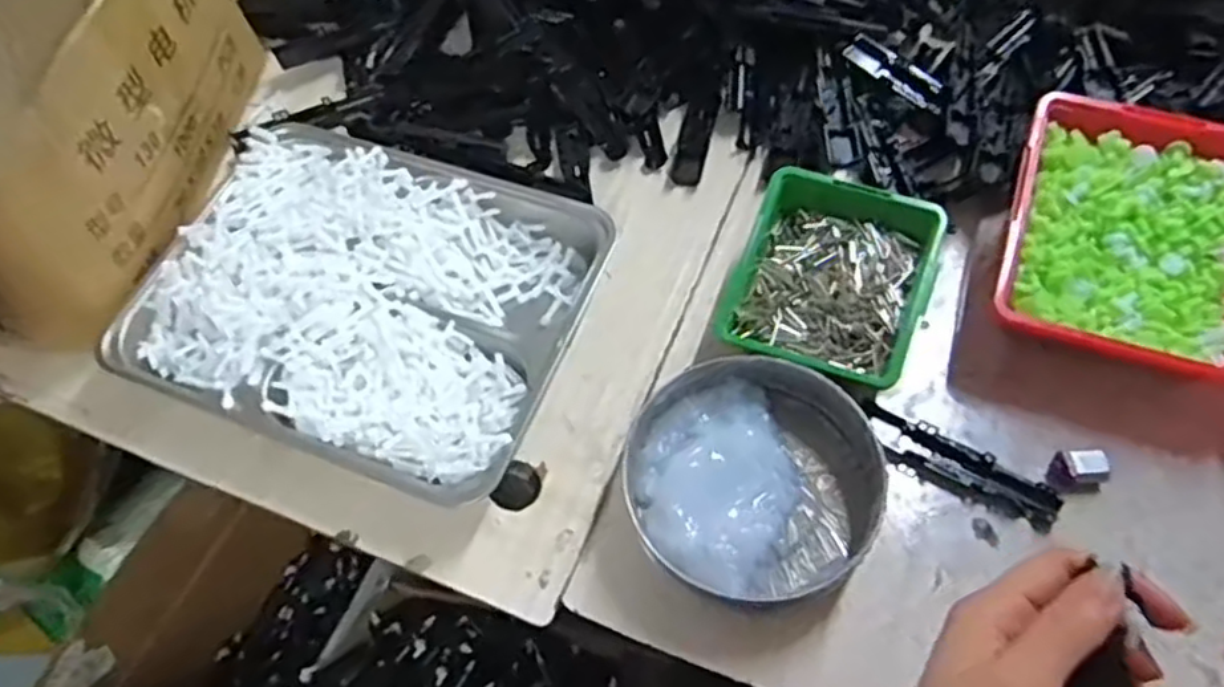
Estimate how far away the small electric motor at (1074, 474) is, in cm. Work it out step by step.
Endpoints: (1045, 472), (1111, 472)
True span ≈ 3.7 cm
Span in pixels = 1111 − 1045 = 66 px
Focal length ≈ 830 px
Depth = focal length × true span / span in pixels = 830 × 3.7 / 66 = 46.5 cm
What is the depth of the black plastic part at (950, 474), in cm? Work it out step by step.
Endpoints: (861, 406), (1063, 505)
True span ≈ 13.1 cm
Span in pixels = √((1063 − 861)² + (505 − 406)²) = 225 px
Depth = focal length × true span / span in pixels = 830 × 13.1 / 225 = 48.3 cm
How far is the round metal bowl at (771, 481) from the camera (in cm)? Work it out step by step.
Endpoints: (621, 479), (888, 479)
True span ≈ 15.1 cm
Span in pixels = 888 − 621 = 267 px
Depth = focal length × true span / span in pixels = 830 × 15.1 / 267 = 46.9 cm
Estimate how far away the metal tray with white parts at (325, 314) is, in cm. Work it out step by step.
Endpoints: (178, 233), (549, 382)
True span ≈ 26.0 cm
Span in pixels = √((549 − 178)² + (382 − 233)²) = 400 px
Depth = focal length × true span / span in pixels = 830 × 26.0 / 400 = 54.0 cm
